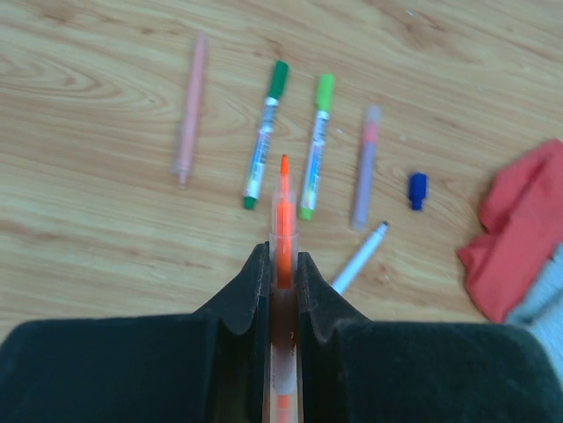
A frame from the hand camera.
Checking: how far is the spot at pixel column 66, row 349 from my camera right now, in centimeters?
3.3 cm.
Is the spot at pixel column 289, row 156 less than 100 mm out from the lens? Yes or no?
No.
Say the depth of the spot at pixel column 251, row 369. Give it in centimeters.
7.4 cm.
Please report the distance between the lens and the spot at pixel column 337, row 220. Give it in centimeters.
28.3 cm.
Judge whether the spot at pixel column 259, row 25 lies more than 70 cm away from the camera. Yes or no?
No.
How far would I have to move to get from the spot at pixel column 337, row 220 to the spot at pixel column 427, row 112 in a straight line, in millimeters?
157 mm.
